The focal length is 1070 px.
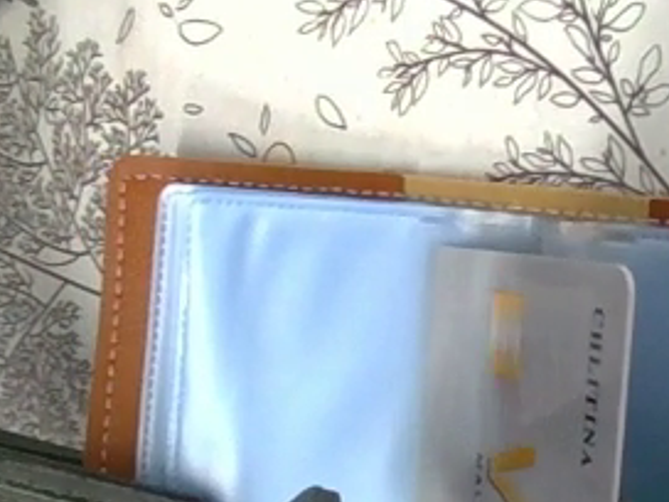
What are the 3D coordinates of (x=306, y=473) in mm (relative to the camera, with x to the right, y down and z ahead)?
(-4, 37, 174)

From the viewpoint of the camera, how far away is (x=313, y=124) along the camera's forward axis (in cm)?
18.7

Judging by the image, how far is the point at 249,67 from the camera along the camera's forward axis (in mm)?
197

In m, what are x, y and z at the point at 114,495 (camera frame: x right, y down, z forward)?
(-0.037, 0.041, 0.180)

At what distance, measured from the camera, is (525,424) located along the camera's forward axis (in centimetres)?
13.5

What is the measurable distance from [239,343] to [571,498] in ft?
0.238

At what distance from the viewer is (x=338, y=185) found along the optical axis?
183 millimetres

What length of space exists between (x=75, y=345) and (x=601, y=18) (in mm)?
131

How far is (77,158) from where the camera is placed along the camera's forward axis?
230mm

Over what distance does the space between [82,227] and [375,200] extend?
8.3 cm

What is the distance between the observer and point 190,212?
18.8 cm

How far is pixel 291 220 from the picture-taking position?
17.5 cm

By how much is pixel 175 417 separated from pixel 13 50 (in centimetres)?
9.8

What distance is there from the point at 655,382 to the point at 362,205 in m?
0.055

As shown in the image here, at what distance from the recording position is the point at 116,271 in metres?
0.196

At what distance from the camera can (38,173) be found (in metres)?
0.238

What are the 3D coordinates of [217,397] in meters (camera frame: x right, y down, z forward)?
(-0.020, 0.025, 0.185)
